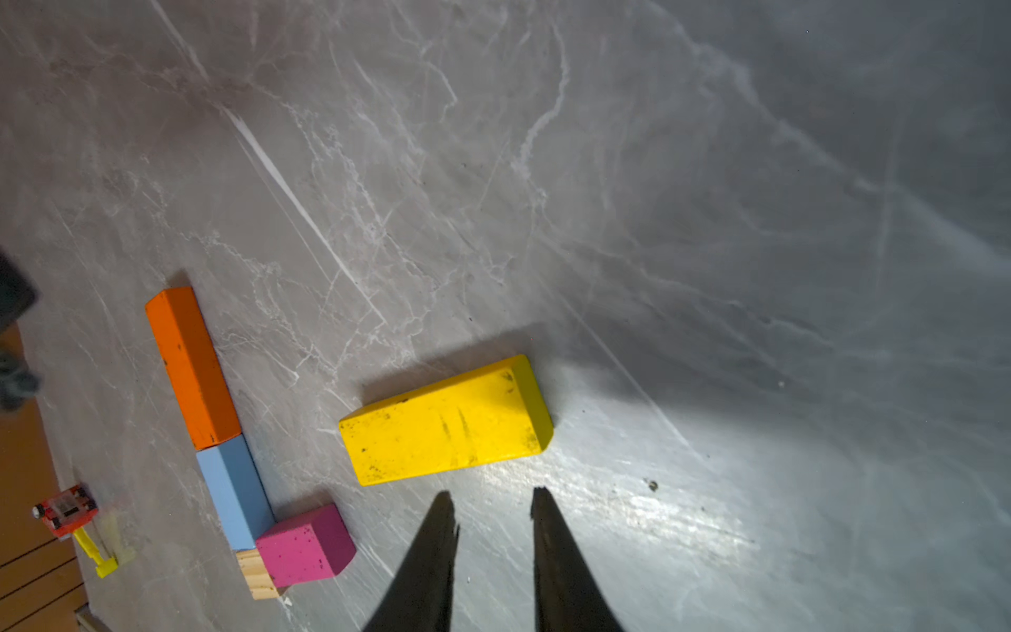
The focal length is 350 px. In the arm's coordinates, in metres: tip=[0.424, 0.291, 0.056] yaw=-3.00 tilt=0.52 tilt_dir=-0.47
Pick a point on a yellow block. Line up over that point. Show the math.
Yellow block: pixel (472, 420)
Spot straight below the gripper: (528, 461)
Gap right in the image ≈ -0.022 m
Gap up in the image ≈ 0.008 m
Image right, in the arm's axes = (cos(yaw), sin(yaw)) = (cos(-3.00), sin(-3.00)) = (-0.990, -0.141)
Image up, in the arm's axes = (-sin(yaw), cos(yaw)) = (0.141, -0.990)
Move = gap right × image right + gap up × image up = -0.022 × (-0.990, -0.141) + 0.008 × (0.141, -0.990) = (0.023, -0.005) m
Goal = tip + move = (0.424, 0.291) + (0.023, -0.005) = (0.447, 0.286) m
Distance to move = √(0.023² + (-0.005)²) = 0.024 m
Lined up before the move (within 0.02 m)? 0.024 ≥ 0.02, so no
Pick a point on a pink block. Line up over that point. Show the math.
Pink block: pixel (307, 547)
Spot straight below the gripper: (528, 461)
Gap right in the image ≈ -0.119 m
Gap up in the image ≈ -0.079 m
Image right, in the arm's axes = (cos(yaw), sin(yaw)) = (cos(-3.00), sin(-3.00)) = (-0.990, -0.141)
Image up, in the arm's axes = (-sin(yaw), cos(yaw)) = (0.141, -0.990)
Move = gap right × image right + gap up × image up = -0.119 × (-0.990, -0.141) + (-0.079) × (0.141, -0.990) = (0.107, 0.095) m
Goal = tip + move = (0.424, 0.291) + (0.107, 0.095) = (0.531, 0.386) m
Distance to move = √(0.107² + 0.095²) = 0.143 m
Lined up before the move (within 0.02 m)? 0.143 ≥ 0.02, so no
